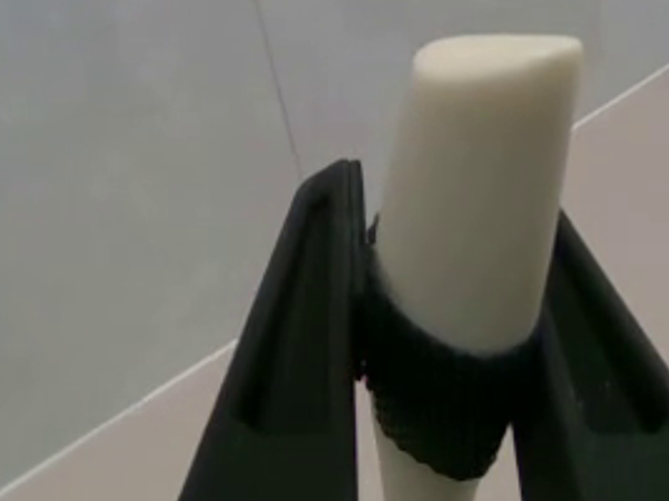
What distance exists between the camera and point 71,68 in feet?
1.682

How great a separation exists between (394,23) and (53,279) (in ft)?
1.075

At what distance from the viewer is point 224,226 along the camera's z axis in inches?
24.39

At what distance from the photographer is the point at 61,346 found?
0.571 m

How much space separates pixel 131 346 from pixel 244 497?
0.553 metres

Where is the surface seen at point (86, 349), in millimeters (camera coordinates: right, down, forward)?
(-173, 70, 584)

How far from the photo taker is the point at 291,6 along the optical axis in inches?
23.43

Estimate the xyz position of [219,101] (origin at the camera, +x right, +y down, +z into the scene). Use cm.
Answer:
(-8.0, -10.5, 58.4)

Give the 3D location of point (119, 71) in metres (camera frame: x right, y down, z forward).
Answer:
(-0.137, -0.115, 0.532)

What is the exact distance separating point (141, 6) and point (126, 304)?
0.207 meters

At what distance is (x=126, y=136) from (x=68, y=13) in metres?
0.086

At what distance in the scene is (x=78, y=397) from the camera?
59.3 cm

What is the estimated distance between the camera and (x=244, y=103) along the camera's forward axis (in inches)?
23.46

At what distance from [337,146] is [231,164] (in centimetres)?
9.8

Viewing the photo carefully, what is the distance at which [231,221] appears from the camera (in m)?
0.623

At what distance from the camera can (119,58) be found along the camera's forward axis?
530 mm

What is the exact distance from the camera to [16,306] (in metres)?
0.543

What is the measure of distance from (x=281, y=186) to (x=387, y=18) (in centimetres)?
15.9
